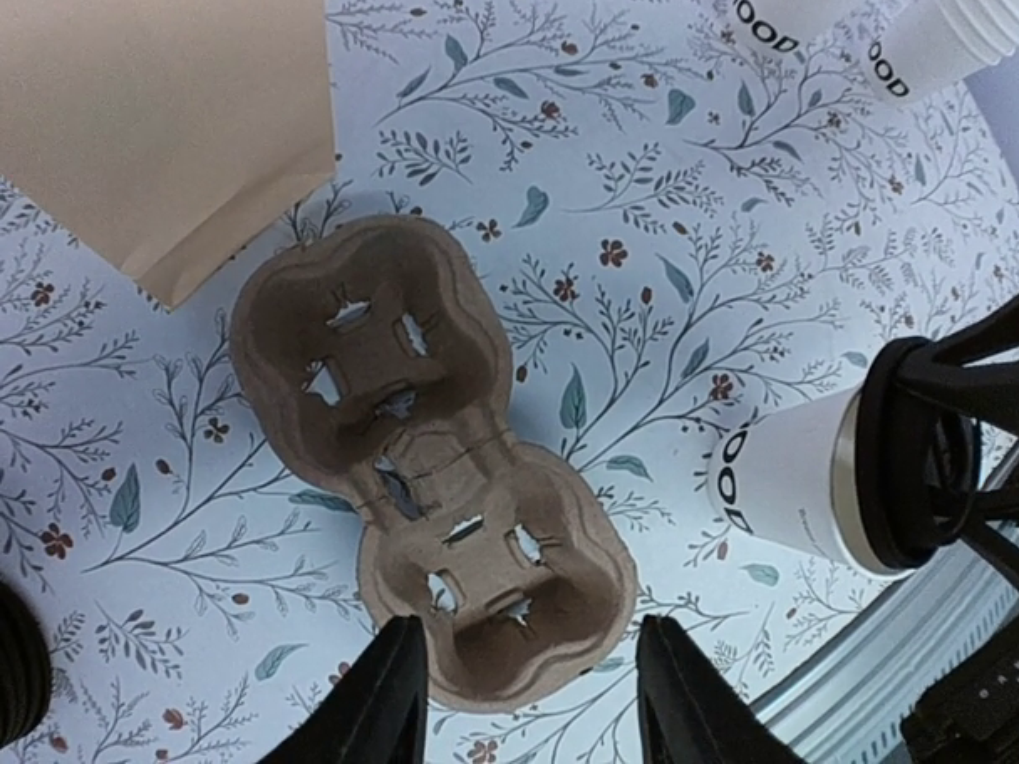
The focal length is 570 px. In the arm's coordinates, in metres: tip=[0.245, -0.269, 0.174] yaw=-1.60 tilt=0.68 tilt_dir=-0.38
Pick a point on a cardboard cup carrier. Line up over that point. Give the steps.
Cardboard cup carrier: pixel (428, 463)
Spot straight below the gripper: (440, 537)
Offset right in the image ≈ -0.007 m
Offset up in the image ≈ 0.032 m
Image right, in the arm's axes = (cos(yaw), sin(yaw)) = (cos(-1.60), sin(-1.60)) = (-0.029, -1.000)
Image up, in the arm's axes = (-sin(yaw), cos(yaw)) = (1.000, -0.029)
Move = offset right · image right + offset up · image up = -0.007 · (-0.029, -1.000) + 0.032 · (1.000, -0.029) = (0.032, 0.006) m
Target = tip + move = (0.245, -0.269) + (0.032, 0.006) = (0.277, -0.263) m
Distance to move = √(0.032² + 0.006²) = 0.033 m
Lined up already (within 0.02 m)? 0.033 ≥ 0.02, so no
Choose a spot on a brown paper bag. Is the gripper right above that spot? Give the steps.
Brown paper bag: pixel (151, 94)
Spot straight below the gripper: (440, 537)
Offset right in the image ≈ -0.102 m
Offset up in the image ≈ 0.130 m
Image right, in the arm's axes = (cos(yaw), sin(yaw)) = (cos(-1.60), sin(-1.60)) = (-0.029, -1.000)
Image up, in the arm's axes = (-sin(yaw), cos(yaw)) = (1.000, -0.029)
Move = offset right · image right + offset up · image up = -0.102 · (-0.029, -1.000) + 0.130 · (1.000, -0.029) = (0.133, 0.098) m
Target = tip + move = (0.245, -0.269) + (0.133, 0.098) = (0.378, -0.171) m
Distance to move = √(0.133² + 0.098²) = 0.165 m
Lined up (within 0.02 m)? 0.165 ≥ 0.02, so no
